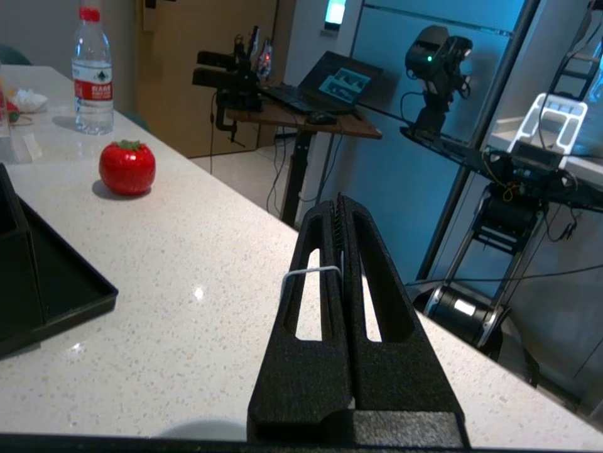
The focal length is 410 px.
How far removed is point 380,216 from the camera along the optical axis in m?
1.720

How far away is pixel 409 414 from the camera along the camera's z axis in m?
0.068

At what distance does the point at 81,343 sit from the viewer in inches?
13.71

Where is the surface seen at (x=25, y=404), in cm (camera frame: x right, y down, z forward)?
(-20.0, 12.9, 29.2)

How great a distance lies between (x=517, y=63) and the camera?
1341 mm

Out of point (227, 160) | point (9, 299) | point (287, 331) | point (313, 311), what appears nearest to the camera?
point (287, 331)

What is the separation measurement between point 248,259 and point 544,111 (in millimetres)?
1054

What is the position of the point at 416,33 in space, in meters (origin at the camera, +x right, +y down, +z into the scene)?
(0.426, -0.716, 1.498)

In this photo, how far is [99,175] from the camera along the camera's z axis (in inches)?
24.61

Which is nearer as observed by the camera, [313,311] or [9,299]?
[9,299]

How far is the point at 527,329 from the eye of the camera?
141.0 cm

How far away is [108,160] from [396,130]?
123.9 centimetres

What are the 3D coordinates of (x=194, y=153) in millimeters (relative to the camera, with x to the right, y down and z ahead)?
(-788, -541, 2989)

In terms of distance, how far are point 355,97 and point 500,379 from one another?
124.5 cm

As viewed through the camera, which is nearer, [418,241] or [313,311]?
[313,311]

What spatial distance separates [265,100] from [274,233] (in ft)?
3.261

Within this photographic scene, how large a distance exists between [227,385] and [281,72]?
317.9 cm

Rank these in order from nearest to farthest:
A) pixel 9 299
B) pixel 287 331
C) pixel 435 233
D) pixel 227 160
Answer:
pixel 287 331
pixel 9 299
pixel 435 233
pixel 227 160

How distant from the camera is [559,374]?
1364mm

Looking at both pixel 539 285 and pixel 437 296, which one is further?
pixel 539 285

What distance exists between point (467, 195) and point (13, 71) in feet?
4.732

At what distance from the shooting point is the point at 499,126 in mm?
1429

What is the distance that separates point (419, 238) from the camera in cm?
161.1
